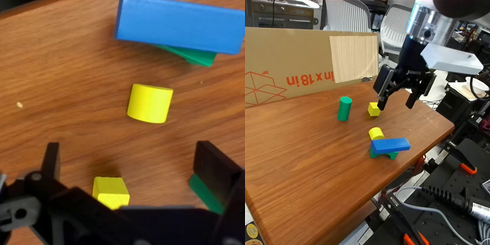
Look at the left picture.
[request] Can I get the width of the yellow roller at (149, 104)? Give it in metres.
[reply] roughly 0.034 m
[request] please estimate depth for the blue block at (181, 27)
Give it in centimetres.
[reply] roughly 16.1 cm
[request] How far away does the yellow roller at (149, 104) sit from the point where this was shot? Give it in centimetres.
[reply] roughly 20.8 cm
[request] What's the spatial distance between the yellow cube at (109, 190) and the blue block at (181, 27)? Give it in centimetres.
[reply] roughly 13.9 cm
